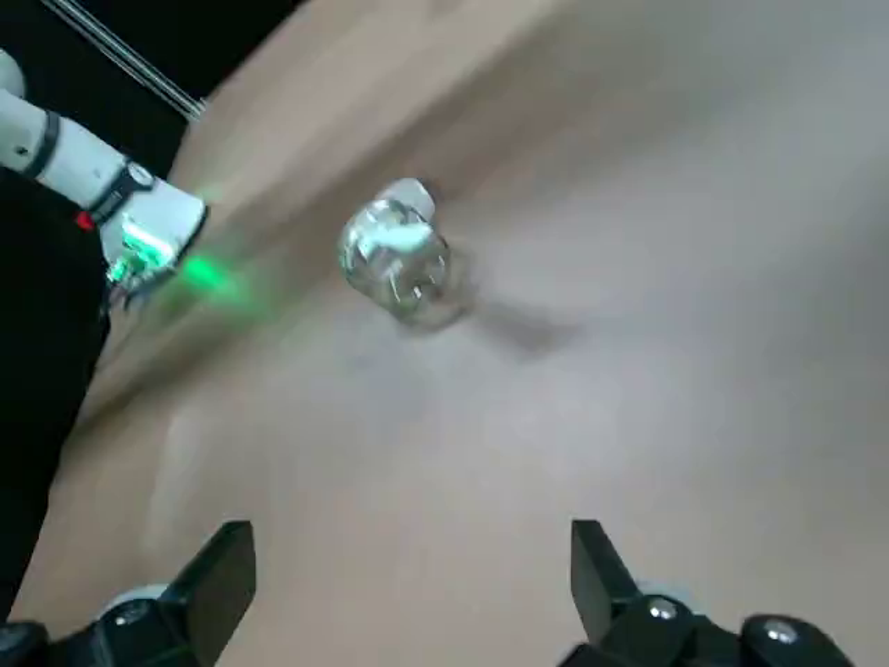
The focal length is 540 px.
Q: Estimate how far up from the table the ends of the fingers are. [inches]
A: 7
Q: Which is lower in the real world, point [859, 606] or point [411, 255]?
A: point [859, 606]
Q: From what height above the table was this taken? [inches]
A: 12
